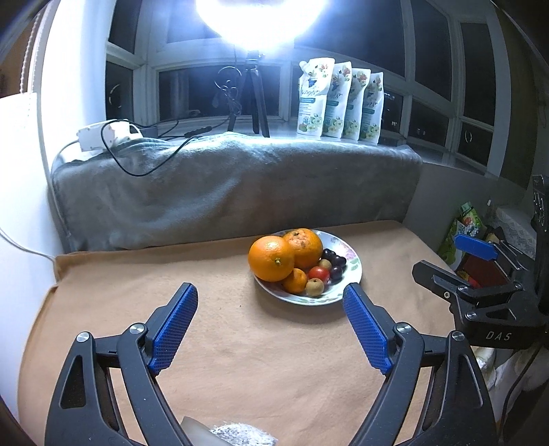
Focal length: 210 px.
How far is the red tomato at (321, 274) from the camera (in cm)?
30.5
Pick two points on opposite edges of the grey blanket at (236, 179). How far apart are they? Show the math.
Actual size ≈ 18.0 cm
Endpoints: (232, 133), (243, 236)
Apparent size = √((243 - 232)² + (236 - 133)²) = 104 px
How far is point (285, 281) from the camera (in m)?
0.295
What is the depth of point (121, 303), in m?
0.257
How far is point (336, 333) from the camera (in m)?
0.244
